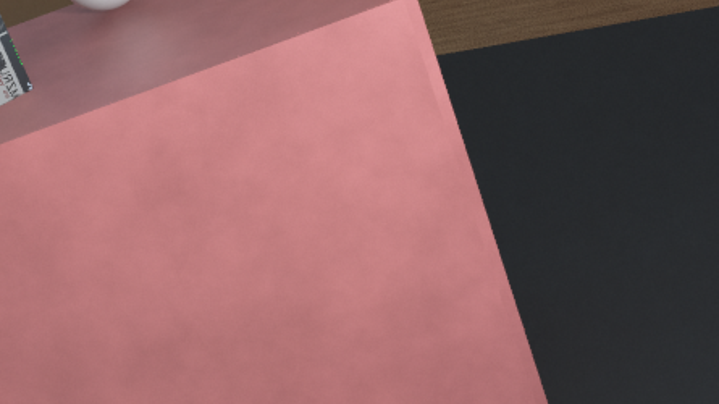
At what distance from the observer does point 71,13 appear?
1.029 metres

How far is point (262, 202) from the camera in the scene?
0.836 metres

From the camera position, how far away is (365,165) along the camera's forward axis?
83.6cm

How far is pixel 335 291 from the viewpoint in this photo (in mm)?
867

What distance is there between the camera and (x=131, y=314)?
853 millimetres

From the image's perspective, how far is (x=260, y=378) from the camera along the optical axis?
0.883 meters

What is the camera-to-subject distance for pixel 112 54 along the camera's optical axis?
0.893 meters

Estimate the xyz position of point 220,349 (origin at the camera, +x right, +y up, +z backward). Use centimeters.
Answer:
(-8.8, -9.3, -87.1)

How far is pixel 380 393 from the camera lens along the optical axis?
900mm

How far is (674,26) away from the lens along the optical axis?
5.293ft
